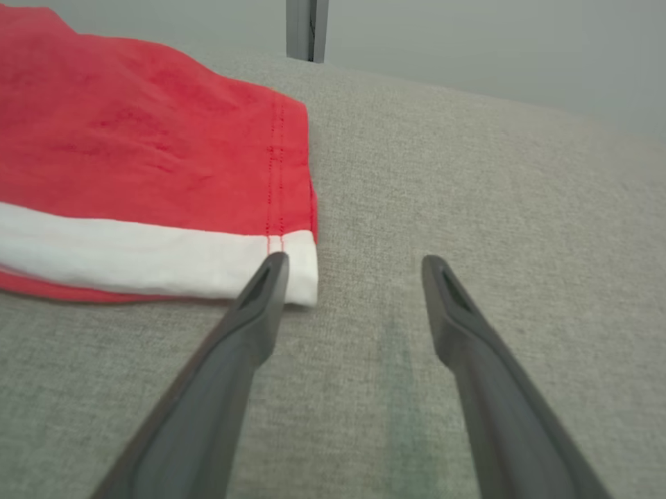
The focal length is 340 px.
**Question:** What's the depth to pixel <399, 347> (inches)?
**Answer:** The camera is 4.8 in from pixel <399, 347>.

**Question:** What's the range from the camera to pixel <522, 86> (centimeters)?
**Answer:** It's roughly 51.9 cm from the lens.

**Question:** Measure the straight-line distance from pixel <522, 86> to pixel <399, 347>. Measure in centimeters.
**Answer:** About 57.4 cm.

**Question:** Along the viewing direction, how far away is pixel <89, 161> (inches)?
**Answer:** 5.4 in, roughly.

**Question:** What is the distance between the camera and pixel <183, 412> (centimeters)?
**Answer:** 6.3 cm, roughly.

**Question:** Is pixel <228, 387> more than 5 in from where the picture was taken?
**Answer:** no

